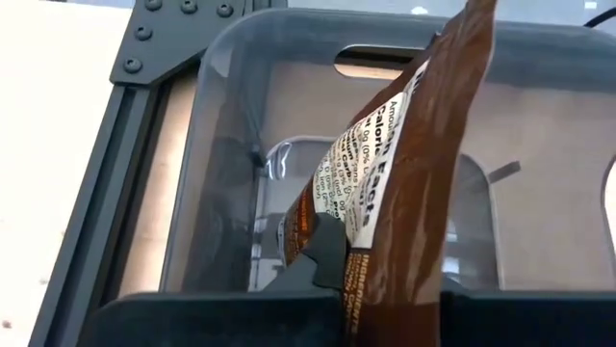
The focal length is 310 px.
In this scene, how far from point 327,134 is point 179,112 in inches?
3.31

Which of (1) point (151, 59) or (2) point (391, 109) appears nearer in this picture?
(2) point (391, 109)

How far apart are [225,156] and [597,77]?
215 millimetres

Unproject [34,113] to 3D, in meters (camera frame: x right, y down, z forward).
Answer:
(-0.155, -0.036, 0.173)

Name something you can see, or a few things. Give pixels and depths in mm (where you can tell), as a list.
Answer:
- dark clear-sided bin (231, 125)
- brown seasoning packet (404, 183): 61 mm

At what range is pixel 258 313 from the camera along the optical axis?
0.03 meters

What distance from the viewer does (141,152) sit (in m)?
0.16

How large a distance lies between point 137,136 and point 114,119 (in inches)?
0.56

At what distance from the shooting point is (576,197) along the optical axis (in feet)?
0.55

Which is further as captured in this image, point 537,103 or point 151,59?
point 537,103

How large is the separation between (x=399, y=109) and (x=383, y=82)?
11.3cm

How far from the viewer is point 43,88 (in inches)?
7.01

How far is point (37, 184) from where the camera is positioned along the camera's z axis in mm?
161

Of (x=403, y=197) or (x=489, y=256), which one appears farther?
(x=489, y=256)

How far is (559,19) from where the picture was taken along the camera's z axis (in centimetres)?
20.5

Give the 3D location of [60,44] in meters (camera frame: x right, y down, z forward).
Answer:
(-0.152, -0.080, 0.187)

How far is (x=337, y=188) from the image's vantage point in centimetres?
10.0

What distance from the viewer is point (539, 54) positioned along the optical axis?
0.17 meters
